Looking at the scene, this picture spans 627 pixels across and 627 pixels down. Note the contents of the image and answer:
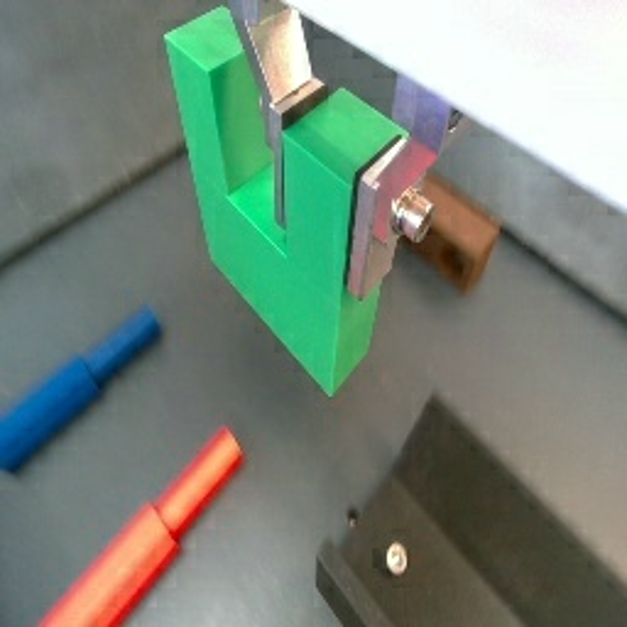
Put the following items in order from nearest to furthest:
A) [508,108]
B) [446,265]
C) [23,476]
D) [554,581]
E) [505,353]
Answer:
[508,108] < [554,581] < [23,476] < [505,353] < [446,265]

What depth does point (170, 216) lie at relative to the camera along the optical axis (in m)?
0.31

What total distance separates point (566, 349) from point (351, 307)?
6.74 inches

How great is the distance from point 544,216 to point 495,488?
6.86 inches

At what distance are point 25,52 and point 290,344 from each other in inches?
10.11

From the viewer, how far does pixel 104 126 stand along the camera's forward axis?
0.31 m

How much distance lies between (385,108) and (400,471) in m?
0.24

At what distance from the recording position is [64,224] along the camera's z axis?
30.0 cm

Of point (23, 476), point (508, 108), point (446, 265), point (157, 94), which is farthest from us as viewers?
point (157, 94)

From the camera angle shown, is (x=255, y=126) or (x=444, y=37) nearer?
(x=444, y=37)

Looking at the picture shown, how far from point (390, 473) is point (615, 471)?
0.13 m

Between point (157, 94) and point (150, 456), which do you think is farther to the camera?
point (157, 94)

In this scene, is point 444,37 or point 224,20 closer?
point 444,37

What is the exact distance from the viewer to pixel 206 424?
0.22 m

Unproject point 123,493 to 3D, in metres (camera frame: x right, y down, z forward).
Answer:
(-0.098, 0.072, 0.205)

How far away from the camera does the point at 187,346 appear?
0.25 meters

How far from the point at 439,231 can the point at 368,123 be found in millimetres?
139

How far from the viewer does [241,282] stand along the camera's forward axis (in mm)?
222

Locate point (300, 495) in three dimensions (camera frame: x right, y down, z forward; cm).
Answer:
(-0.3, 7.2, 20.5)

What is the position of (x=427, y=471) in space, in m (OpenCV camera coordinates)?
(0.061, 0.059, 0.193)

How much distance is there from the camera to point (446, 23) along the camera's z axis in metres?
0.07

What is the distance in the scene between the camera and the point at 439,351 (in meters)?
0.25

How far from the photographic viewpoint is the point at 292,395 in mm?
233
